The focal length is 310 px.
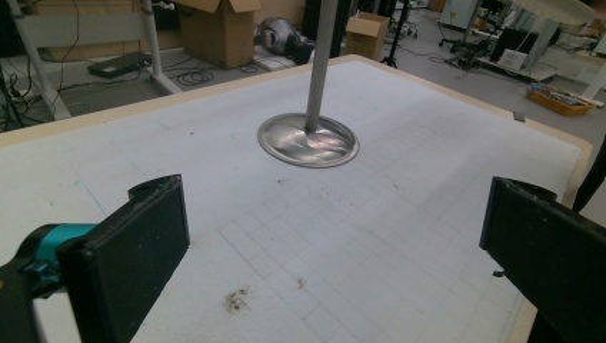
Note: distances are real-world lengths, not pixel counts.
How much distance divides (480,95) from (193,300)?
284.0 cm

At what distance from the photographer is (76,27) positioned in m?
1.47

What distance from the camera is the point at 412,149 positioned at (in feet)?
1.55

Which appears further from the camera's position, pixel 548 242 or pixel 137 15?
pixel 137 15

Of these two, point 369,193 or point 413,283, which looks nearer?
point 413,283

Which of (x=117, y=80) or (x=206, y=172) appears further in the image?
(x=117, y=80)

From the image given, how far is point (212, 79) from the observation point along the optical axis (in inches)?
77.61

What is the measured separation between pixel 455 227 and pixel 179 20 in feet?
7.79

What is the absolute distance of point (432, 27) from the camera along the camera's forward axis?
3.92 metres

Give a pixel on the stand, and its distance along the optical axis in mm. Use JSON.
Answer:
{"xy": [315, 107], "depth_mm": 428}

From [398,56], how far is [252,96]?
3.03 meters

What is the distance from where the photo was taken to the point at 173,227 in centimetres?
7.8

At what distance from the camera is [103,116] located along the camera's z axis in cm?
44.1

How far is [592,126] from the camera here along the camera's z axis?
2.24 meters

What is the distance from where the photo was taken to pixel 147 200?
0.07 meters

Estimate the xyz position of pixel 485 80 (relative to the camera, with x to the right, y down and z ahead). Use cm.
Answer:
(172.1, -84.4, 287.9)

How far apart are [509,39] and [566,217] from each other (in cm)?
376.1

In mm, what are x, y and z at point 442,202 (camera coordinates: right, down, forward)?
(172, 38, 376)
